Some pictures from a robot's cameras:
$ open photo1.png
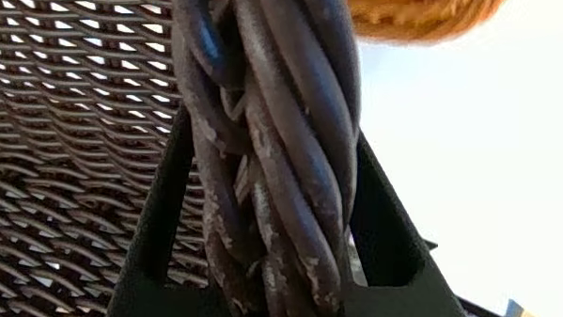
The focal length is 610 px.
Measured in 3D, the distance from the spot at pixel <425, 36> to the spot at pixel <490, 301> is twenty-five centimetres.
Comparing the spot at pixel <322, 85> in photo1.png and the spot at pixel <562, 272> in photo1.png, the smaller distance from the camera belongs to the spot at pixel <322, 85> in photo1.png.
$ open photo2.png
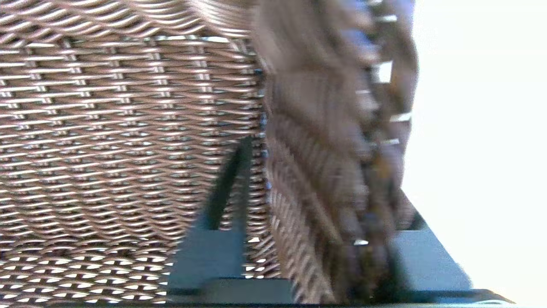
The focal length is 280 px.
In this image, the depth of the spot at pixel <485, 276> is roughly twenty-seven centimetres.
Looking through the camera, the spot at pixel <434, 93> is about nineteen centimetres away.
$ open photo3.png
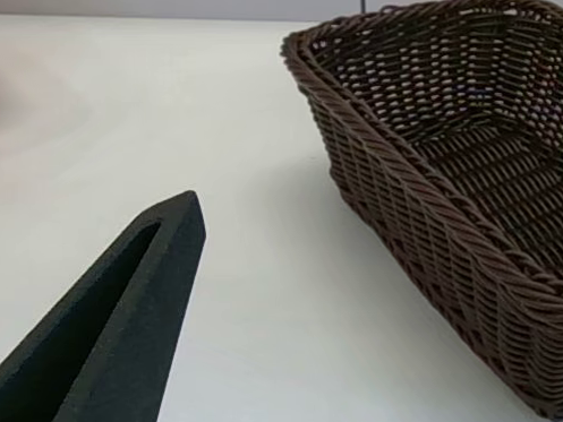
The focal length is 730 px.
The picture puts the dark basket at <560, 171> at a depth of forty-five centimetres.
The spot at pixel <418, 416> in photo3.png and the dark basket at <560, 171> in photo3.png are twenty-one centimetres apart.
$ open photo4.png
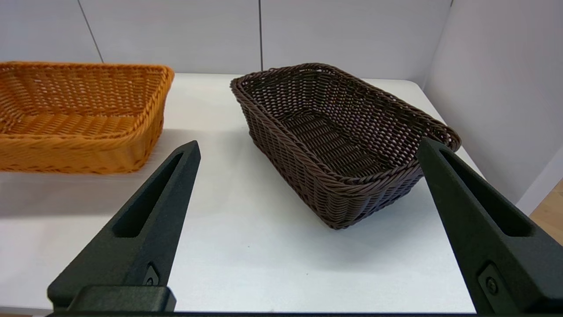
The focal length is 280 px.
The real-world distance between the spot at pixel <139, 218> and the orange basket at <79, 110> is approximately fifty-one centimetres.
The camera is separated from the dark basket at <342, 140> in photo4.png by forty-five centimetres.
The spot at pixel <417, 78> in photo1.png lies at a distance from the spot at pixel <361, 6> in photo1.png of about fifteen centimetres.
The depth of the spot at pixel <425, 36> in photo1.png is twenty-one centimetres.
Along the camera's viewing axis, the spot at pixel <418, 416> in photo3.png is thirty-two centimetres out.
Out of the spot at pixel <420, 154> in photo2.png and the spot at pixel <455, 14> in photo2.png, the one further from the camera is the spot at pixel <420, 154> in photo2.png.
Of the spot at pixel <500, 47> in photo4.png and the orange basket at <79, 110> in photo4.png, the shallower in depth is the spot at pixel <500, 47> in photo4.png.
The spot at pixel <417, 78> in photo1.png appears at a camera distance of thirty-six centimetres.
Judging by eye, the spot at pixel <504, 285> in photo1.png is forty centimetres from the camera.
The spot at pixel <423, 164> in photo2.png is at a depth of twenty-one centimetres.
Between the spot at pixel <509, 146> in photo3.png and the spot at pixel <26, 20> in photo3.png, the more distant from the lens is the spot at pixel <26, 20> in photo3.png.
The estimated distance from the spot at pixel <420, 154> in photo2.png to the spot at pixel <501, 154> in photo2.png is six centimetres.
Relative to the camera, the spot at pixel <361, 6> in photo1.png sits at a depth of twenty-one centimetres.
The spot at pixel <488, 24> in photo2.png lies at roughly seventeen centimetres from the camera.
